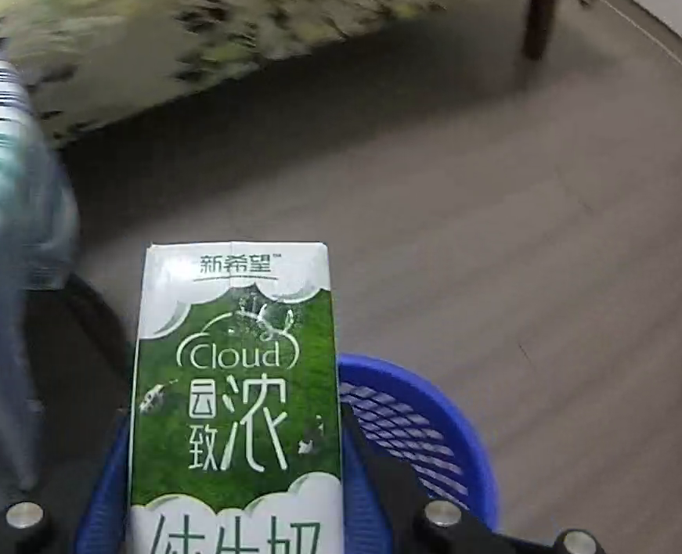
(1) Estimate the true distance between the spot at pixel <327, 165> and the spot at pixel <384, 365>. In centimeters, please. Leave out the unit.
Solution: 52.1
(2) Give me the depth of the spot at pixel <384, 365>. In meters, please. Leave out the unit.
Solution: 0.371
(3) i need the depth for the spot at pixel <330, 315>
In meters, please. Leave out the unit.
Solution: 0.112
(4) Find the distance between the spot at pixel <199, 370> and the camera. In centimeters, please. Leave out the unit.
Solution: 10.0
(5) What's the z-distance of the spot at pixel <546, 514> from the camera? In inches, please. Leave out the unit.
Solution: 21.5
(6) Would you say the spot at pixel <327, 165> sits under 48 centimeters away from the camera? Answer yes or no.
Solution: no
